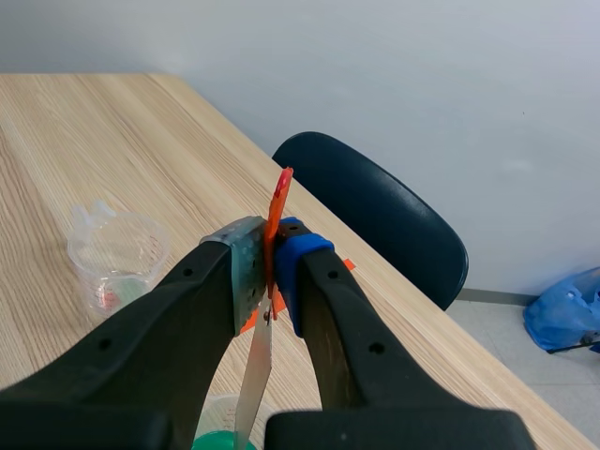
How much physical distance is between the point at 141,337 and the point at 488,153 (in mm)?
1295

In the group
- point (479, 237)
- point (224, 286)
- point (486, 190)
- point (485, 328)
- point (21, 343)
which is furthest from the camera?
point (485, 328)

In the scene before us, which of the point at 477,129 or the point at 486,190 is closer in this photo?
the point at 477,129

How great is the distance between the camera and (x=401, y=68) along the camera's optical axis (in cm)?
94.8

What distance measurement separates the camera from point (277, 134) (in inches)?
40.63

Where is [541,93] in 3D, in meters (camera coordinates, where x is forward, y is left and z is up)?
(1.044, -0.679, 0.372)

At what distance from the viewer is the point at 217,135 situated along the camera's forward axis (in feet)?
2.428

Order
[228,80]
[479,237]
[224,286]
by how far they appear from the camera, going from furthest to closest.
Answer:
[479,237] → [228,80] → [224,286]

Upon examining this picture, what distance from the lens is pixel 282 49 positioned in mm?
878

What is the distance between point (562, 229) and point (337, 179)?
49.52 inches

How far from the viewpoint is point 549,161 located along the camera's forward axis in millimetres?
1227

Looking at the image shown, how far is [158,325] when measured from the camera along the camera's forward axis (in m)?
0.069

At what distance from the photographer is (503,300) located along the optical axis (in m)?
1.819

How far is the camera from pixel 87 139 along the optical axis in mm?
603

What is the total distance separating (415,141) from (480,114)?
0.198 metres

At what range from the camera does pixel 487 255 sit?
61.02 inches

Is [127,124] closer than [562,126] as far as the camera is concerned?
Yes

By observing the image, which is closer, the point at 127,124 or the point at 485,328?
the point at 127,124

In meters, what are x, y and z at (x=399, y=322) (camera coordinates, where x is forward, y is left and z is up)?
(0.526, -0.135, -0.143)

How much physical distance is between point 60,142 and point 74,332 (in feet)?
1.157

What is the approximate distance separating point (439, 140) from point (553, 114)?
35.4cm

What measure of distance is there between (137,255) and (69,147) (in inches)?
10.61

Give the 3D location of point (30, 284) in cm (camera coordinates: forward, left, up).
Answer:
(39.4, 29.9, -6.8)
